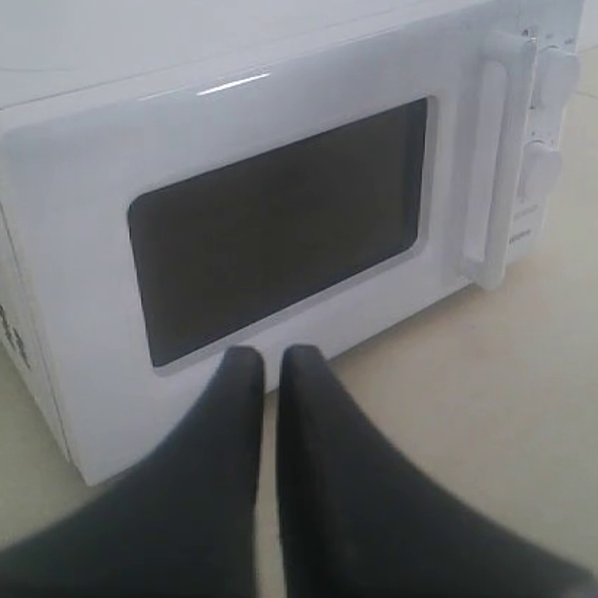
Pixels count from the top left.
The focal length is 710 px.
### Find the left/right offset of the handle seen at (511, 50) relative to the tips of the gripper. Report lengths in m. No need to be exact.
right: 0.15 meters

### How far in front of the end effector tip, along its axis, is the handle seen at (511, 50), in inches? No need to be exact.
approximately 15 inches

